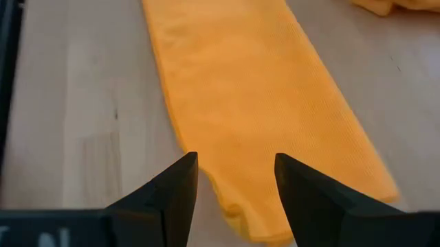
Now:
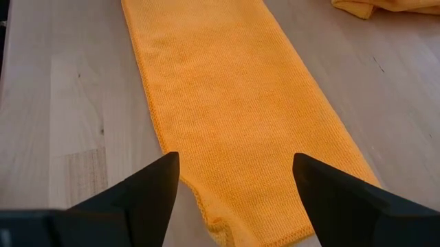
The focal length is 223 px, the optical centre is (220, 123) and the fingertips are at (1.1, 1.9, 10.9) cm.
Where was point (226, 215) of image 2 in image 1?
[240, 202]
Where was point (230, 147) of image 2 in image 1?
[243, 137]
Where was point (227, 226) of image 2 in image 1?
[242, 212]
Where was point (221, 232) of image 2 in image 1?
[236, 218]
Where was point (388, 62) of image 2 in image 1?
[405, 60]
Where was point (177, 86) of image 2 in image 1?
[193, 75]
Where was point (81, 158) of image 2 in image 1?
[95, 142]
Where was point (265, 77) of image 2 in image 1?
[280, 71]
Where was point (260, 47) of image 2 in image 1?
[276, 41]
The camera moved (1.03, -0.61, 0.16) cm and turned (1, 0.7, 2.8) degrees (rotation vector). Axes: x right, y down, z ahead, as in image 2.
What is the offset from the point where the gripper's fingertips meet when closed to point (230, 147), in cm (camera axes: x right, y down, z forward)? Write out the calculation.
Same point in image 1: (243, 137)
Lens distortion: small
Corrected for the turn = (243, 137) rotated by (-1, -0.7, -2.8) degrees = (241, 140)
Shift in x = 241 - 230 = 11 px
Pixels from centre = 241 - 220 = 21 px
Depth = (focal length * move right - pixels from centre * move ahead) / shift = (223 * 1.03 - 21 * 0.16) / 11 = (229.69 - 3.36) / 11 = 226.33 / 11 = 20.6 cm
Right of the camera = (x - centre x) * depth / focal length = (230 - 220) * 20.6 / 223 = 0.9 cm
Down from the camera = (y - centre y) * depth / focal length = (147 - 123) * 20.6 / 223 = 2.2 cm
Offset = (right, down, depth) - fingertips = (0.9, 2.2, 20.6) - (1.1, 1.9, 10.9) = (-0.2, 0.3, 9.7) cm
If I closed now, would that point be between the fingertips? no
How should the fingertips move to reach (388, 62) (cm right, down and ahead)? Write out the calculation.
Same point in image 1: (405, 60)
Lens distortion: small
Corrected for the turn = (405, 60) rotated by (-1, -0.7, -2.8) degrees = (396, 56)
Shift in x = 396 - 388 = 8 px, too small to triangulate
Estimated depth ~ 25.9 cm
Right of the camera ~ 19.8 cm
Down from the camera ~ -7.3 cm
Offset = (right, down, depth) - fingertips = (19.8, -7.3, 25.9) - (1.1, 1.9, 10.9) = (18.7, -9.2, 15.0) cm
If I closed now, would that point be between the fingertips? no
